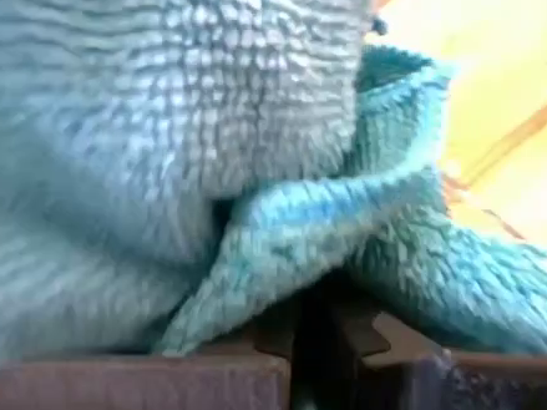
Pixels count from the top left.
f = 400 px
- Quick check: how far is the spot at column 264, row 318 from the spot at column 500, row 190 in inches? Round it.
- ~7 in
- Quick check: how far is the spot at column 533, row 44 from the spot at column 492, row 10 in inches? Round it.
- ~1 in
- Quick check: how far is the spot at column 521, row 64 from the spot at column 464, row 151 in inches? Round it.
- ~2 in
